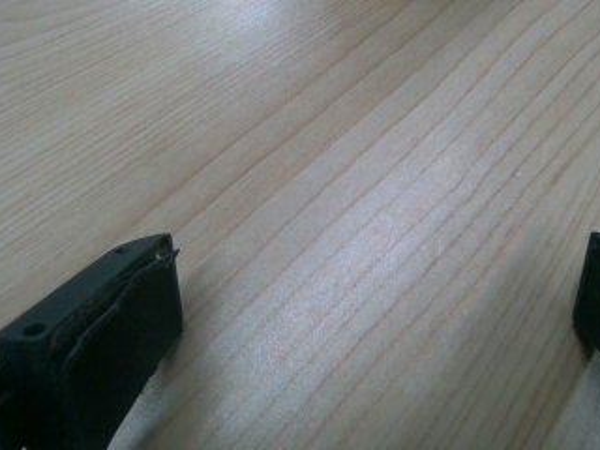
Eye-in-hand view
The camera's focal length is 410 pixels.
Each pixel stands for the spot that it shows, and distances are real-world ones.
* **the point at (32,55)–the point at (220,325) distance:** 11.6 cm
* **measured depth of the point at (375,59):** 13.1 cm
* **the point at (74,235) depth from viewpoint:** 11.0 cm
* **which farther the point at (147,321) vs the point at (32,55):** the point at (32,55)
* **range the point at (74,235) to the point at (147,321):** 5.1 cm
